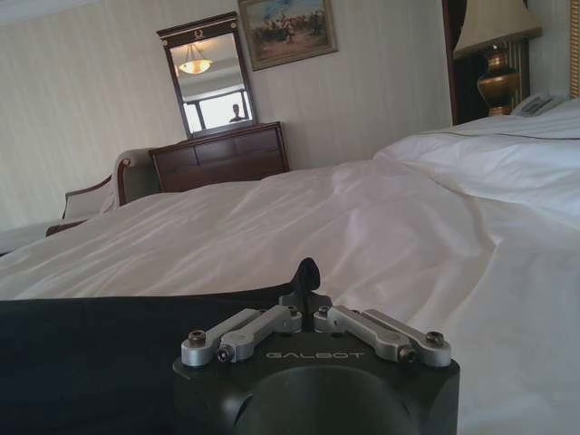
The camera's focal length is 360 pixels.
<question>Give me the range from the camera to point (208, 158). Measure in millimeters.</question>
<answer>3007 mm</answer>
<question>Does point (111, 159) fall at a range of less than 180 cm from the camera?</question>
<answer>no</answer>
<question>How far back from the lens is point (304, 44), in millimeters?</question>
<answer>3189 mm</answer>
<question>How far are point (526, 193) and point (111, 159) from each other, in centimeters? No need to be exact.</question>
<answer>373 cm</answer>
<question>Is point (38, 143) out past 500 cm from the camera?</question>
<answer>no</answer>
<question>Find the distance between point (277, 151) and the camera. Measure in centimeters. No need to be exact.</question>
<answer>296 cm</answer>
